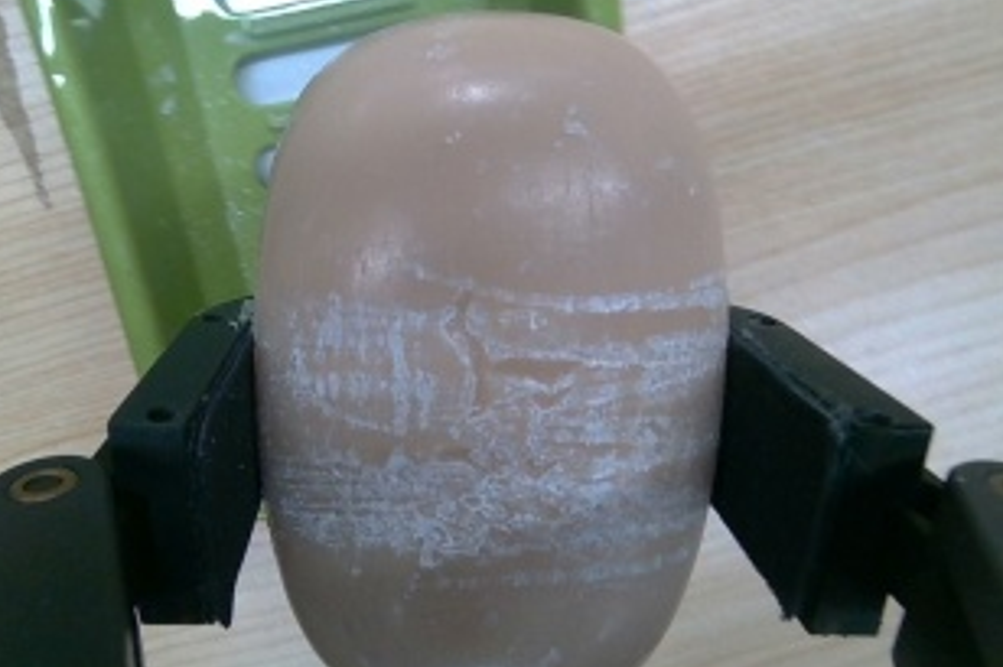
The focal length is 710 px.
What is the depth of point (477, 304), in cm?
6.7
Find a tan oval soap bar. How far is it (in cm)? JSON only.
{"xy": [490, 326], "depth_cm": 6.8}
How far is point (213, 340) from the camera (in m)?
0.09
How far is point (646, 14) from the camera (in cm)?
14.2
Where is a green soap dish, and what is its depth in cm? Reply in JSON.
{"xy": [190, 37], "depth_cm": 13.4}
